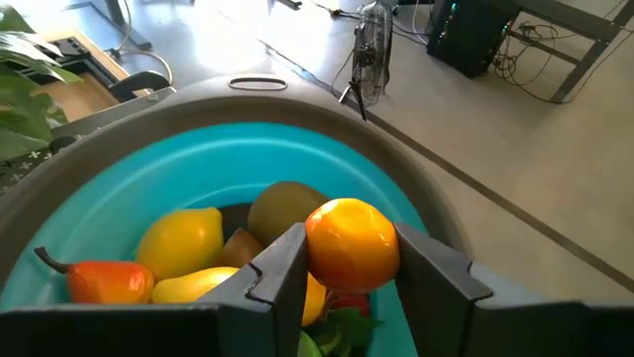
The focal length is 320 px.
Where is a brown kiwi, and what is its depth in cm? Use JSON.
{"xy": [287, 202], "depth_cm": 17.9}
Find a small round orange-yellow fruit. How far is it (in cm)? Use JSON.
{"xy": [351, 233], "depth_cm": 8.8}
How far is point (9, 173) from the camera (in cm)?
22.4
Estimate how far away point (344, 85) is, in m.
2.064
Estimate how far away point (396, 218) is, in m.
0.169
